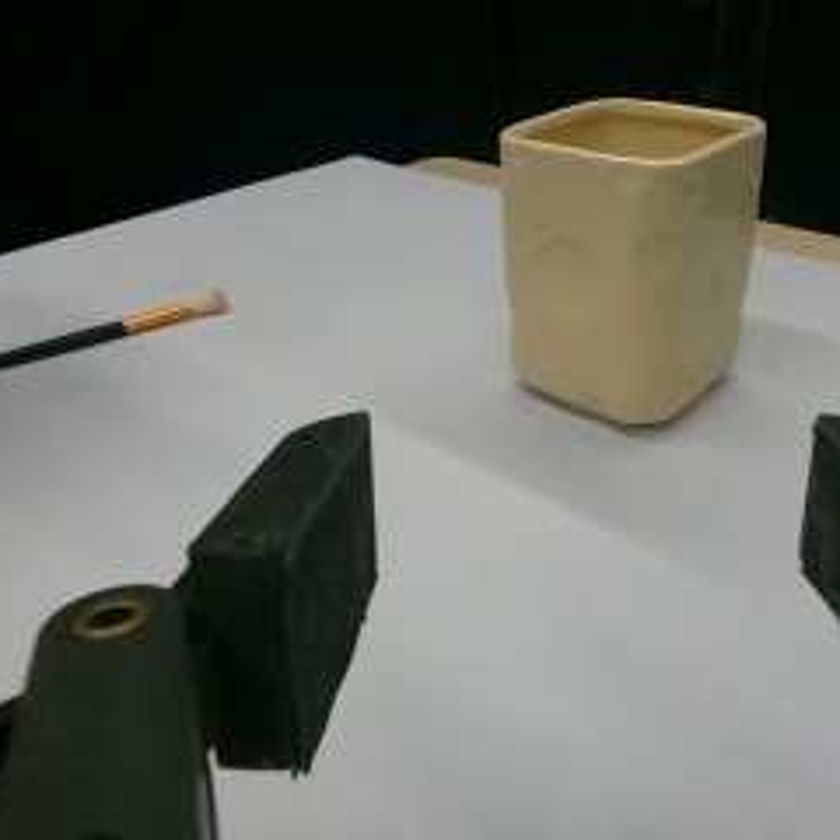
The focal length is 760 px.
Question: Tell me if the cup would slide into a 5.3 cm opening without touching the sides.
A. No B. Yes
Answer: A

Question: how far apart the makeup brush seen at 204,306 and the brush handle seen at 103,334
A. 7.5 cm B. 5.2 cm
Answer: B

